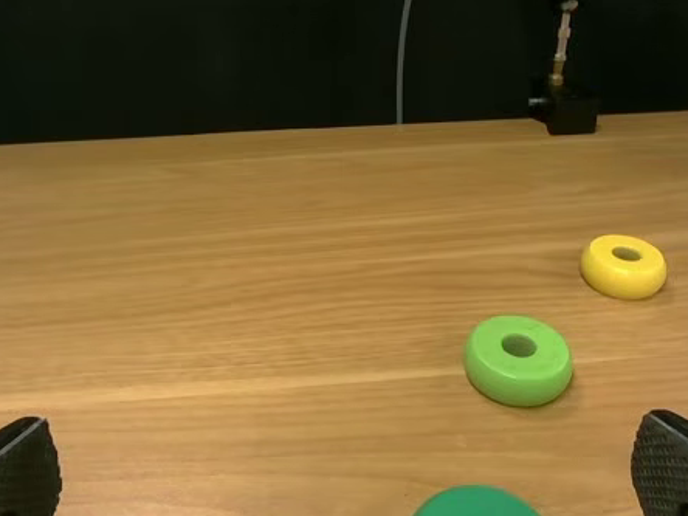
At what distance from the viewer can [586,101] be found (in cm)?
57.1

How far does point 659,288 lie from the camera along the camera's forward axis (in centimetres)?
37.3

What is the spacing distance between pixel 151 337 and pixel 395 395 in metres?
0.142

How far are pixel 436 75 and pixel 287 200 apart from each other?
0.293m

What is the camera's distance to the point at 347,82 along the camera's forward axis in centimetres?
67.0

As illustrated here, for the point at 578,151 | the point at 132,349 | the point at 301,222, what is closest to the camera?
the point at 132,349

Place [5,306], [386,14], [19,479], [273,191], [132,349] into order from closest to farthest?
1. [19,479]
2. [132,349]
3. [5,306]
4. [273,191]
5. [386,14]

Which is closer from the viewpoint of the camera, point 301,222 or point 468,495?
point 468,495

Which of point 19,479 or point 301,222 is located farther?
point 301,222

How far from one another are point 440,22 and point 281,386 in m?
0.483

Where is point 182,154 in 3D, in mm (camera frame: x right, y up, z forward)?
(-151, 97, 560)

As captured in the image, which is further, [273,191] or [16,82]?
[16,82]

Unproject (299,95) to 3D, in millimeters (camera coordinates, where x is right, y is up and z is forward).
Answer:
(-50, 183, 672)

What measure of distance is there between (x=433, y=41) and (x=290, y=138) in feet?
0.671

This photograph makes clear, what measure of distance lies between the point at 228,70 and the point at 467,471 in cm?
51.8

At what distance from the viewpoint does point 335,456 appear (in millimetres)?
273

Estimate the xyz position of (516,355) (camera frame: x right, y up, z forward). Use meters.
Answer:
(0.088, -0.049, 0.312)

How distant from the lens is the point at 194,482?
0.859 feet

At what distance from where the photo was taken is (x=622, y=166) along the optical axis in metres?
0.520

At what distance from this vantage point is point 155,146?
576 mm

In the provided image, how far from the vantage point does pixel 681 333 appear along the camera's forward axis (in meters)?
0.338

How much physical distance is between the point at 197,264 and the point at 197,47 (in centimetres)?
33.0

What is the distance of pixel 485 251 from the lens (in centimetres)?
41.2
